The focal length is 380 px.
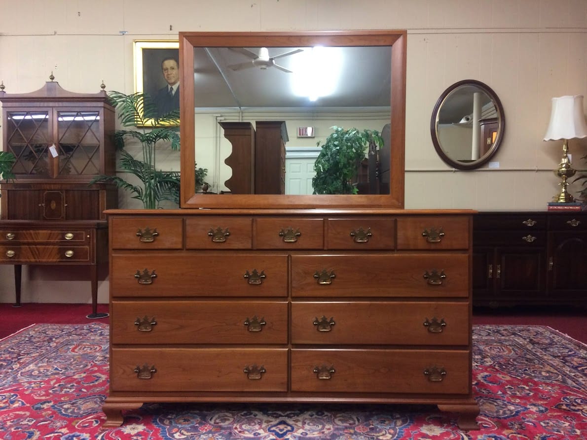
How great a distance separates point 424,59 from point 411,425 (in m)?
3.65

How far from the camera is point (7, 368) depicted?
256cm

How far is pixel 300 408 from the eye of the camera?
6.70ft

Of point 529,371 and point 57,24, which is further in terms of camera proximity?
point 57,24

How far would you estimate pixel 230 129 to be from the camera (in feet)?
6.89

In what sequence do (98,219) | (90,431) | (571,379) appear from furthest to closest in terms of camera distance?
1. (98,219)
2. (571,379)
3. (90,431)

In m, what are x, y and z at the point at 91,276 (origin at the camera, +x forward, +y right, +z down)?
(3.70, -1.98, 0.55)

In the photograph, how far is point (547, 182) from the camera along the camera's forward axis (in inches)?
162

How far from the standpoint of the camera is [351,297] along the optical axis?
1.86 m

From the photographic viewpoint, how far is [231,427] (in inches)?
73.7

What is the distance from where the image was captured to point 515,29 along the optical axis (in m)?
4.06

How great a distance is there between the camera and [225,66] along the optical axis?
2119mm

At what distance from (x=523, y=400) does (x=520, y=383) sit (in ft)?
0.80

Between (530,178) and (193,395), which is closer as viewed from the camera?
(193,395)

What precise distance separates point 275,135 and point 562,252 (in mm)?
3238

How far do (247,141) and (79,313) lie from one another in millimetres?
2957

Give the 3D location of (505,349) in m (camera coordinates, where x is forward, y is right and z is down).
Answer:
(2.92, 1.64, 1.00)

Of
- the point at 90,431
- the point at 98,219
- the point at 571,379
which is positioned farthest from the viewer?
the point at 98,219

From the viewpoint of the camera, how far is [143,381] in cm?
187

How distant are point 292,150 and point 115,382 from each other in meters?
1.49

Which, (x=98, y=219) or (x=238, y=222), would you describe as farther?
(x=98, y=219)

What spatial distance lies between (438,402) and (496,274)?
228cm

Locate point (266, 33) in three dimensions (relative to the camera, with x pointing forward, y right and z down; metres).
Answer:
(2.08, -0.15, -1.03)
